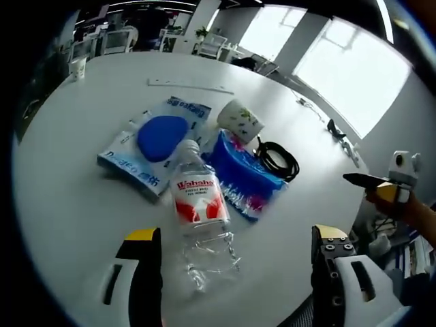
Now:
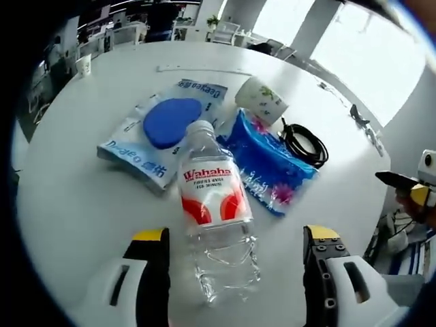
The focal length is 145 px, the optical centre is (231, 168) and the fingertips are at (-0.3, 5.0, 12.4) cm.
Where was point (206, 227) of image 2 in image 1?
[195, 224]
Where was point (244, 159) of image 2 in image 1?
[223, 173]
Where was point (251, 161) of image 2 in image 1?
[229, 175]
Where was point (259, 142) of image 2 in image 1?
[236, 159]
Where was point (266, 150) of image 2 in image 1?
[241, 166]
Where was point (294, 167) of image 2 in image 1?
[266, 180]
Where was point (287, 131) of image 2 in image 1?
[261, 149]
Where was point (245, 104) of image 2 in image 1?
[226, 124]
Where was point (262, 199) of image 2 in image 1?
[238, 206]
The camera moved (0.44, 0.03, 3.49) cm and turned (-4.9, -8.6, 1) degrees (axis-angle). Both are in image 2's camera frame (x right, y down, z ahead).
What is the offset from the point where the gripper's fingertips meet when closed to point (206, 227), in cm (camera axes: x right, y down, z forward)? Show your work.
Match in image 1: (195, 224)
Lens distortion: too large to triangulate
Estimated depth ≈ 8.7 cm
Right of the camera ≈ -1.7 cm
Down from the camera ≈ 3.9 cm
Offset = (right, down, depth) - fingertips = (-1.7, 3.9, 8.7) - (-0.3, 5.0, 12.4) = (-1.4, -1.1, -3.7) cm
Between the fingers? maybe
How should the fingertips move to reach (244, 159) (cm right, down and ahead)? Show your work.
Match in image 1: (223, 173)
Lens distortion: small
With the camera's turn undone = (223, 173) rotated by (4.9, 8.6, -1) degrees = (245, 161)
Parallax in y = 161 - 159 = 2 px, too small to triangulate
Estimated depth ≈ 18.3 cm
Right of the camera = (x - centre x) × depth / focal length = (244 - 231) × 18.3 / 145 = 1.6 cm
Down from the camera = (y - centre y) × depth / focal length = (159 - 168) × 18.3 / 145 = -1.1 cm
Offset = (right, down, depth) - fingertips = (1.6, -1.1, 18.3) - (-0.3, 5.0, 12.4) = (1.9, -6.1, 5.9) cm
Between the fingers? no
